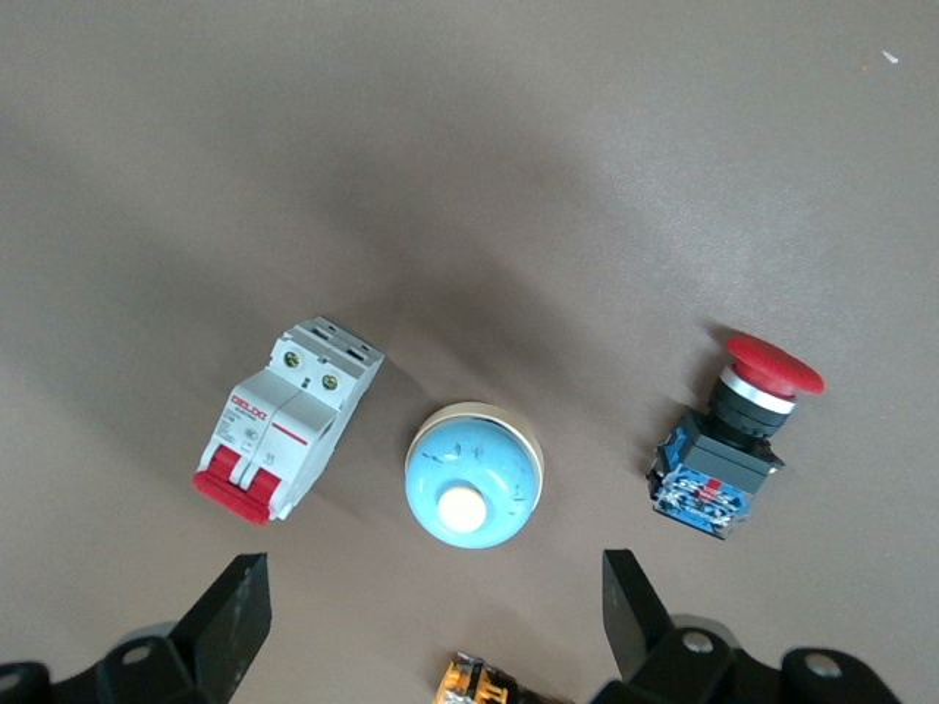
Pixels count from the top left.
Suppose the image were accidentally flipped horizontally. Would the red-and-white circuit breaker near x=286, y=423 then show up to the left or right of the red push button near x=732, y=434? Answer: right
Which direction, right or left from the camera's perspective, does the red push button near x=732, y=434 travel if someone pushes it directly away from the red-and-white circuit breaker near x=286, y=423? Answer: right
